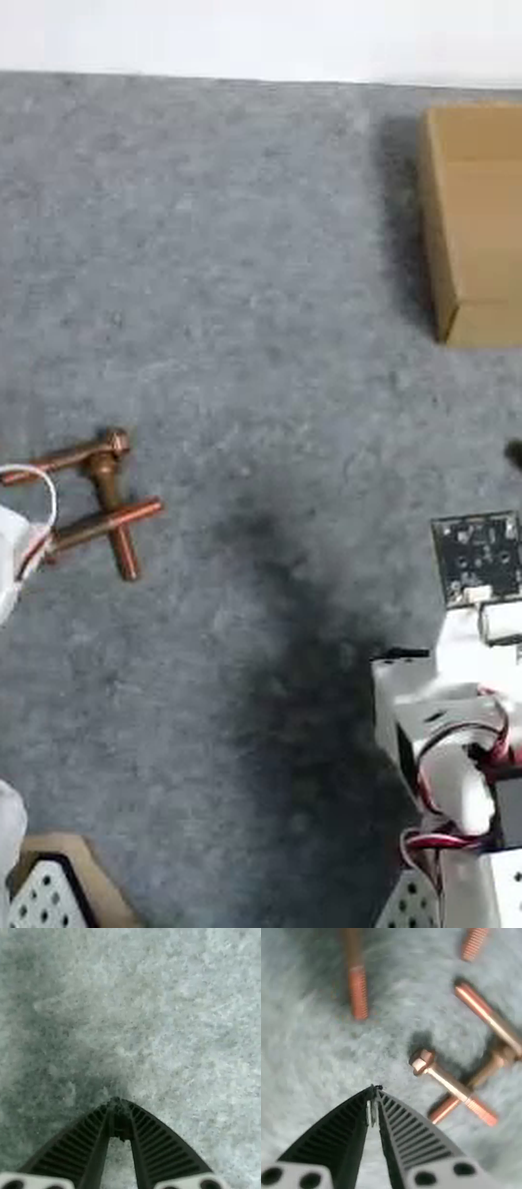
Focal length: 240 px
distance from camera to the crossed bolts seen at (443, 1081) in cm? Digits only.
16.7
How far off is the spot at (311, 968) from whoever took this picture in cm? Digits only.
13.3
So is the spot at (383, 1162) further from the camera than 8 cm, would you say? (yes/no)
yes
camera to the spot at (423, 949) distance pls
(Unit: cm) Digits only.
14.5
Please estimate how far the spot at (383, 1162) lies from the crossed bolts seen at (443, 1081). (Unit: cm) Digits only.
7.7
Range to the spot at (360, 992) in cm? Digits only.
13.8
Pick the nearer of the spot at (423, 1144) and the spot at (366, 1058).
spot at (423, 1144)
